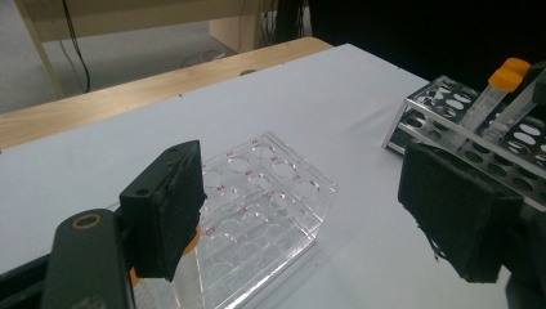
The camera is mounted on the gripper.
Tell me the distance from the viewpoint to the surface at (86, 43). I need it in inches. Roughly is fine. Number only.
77
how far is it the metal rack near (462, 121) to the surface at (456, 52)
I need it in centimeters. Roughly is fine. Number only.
87
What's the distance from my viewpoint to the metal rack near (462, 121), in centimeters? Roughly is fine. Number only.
28
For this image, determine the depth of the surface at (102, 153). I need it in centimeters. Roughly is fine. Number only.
29
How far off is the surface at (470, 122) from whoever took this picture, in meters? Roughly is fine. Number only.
0.28
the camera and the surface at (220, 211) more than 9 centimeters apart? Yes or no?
yes
